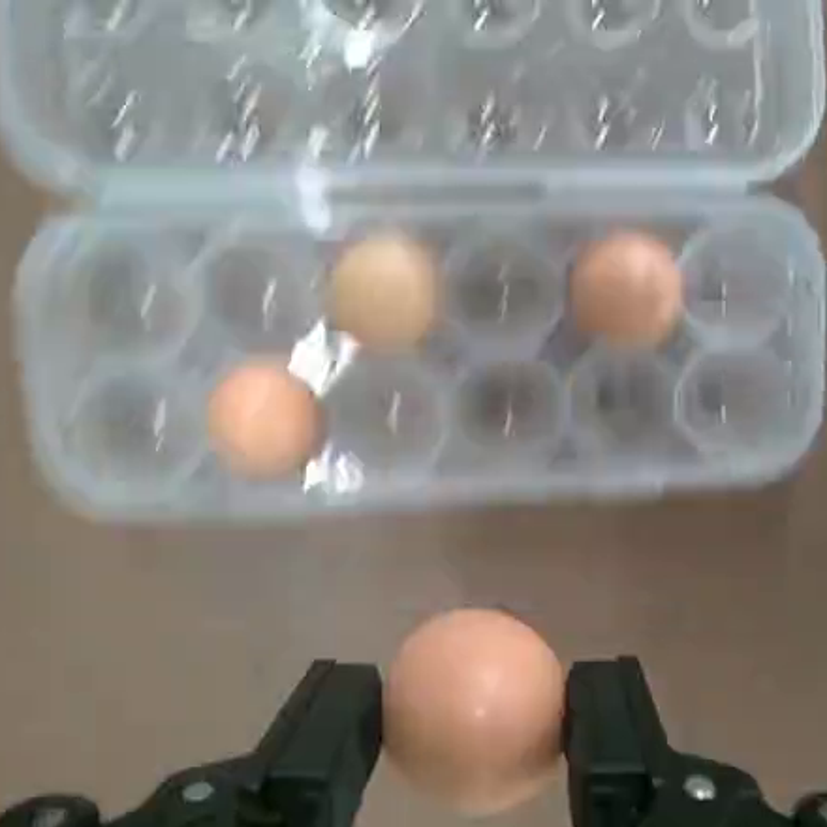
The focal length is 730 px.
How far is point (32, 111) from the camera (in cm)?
25.4
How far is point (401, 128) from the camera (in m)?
0.279
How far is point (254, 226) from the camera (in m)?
0.271
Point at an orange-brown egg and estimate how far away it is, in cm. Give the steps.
Position in the image: (264, 414)
Edge pixels: (232, 373), (296, 470)
Size in the image = sqrt((296 - 232)^2 + (470 - 373)^2) = 116 px
Real size ≈ 4.2 cm
Depth = focal length * real size / size in the image = 730 * 4.2 / 116 = 26.4 cm
